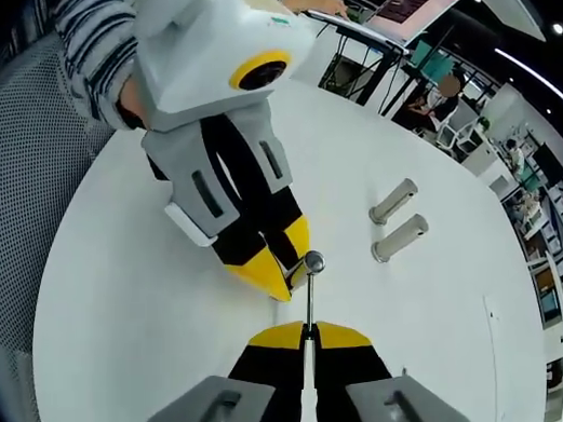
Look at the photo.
(1) Is point x=443, y=153 less than 140 cm from the camera?
Solution: yes
(2) Compute the depth of point x=270, y=282 in camera coordinates. Report lengths in centimetres.
Solution: 13.1
(3) Tell me the distance from the viewpoint to point x=294, y=54. Report lengths in centimetres.
Solution: 7.8
(4) What distance separates point x=142, y=250 from the camera in centimetres?
Solution: 15.2
(5) Estimate the distance between the camera and point x=145, y=367. Report lengths in centimetres.
Solution: 10.5
(6) i need the depth for point x=271, y=195
Report lengths in centimetres.
Solution: 14.1
(7) Say the depth of point x=487, y=185. Report lengths in centimetres.
Solution: 225.0
(8) need distance point x=270, y=282 to point x=271, y=195
Report lengths in centimetres.
Solution: 5.3
